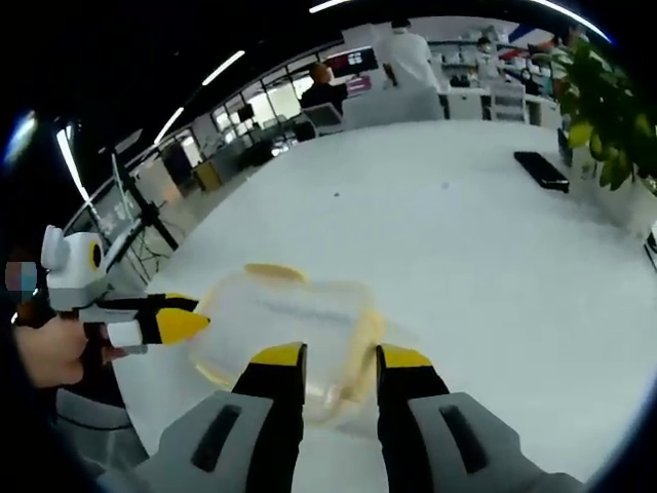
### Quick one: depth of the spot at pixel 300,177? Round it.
0.58 m

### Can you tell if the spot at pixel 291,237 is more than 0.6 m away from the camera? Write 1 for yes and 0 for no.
0

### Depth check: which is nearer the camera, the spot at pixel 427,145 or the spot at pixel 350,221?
The spot at pixel 350,221

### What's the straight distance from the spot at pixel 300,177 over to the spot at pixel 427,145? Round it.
0.36 m

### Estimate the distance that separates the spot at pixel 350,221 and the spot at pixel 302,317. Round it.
0.17 m

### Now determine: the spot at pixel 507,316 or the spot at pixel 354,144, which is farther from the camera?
The spot at pixel 354,144

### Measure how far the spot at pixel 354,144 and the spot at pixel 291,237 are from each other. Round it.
0.48 m

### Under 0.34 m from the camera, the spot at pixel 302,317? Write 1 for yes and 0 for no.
1

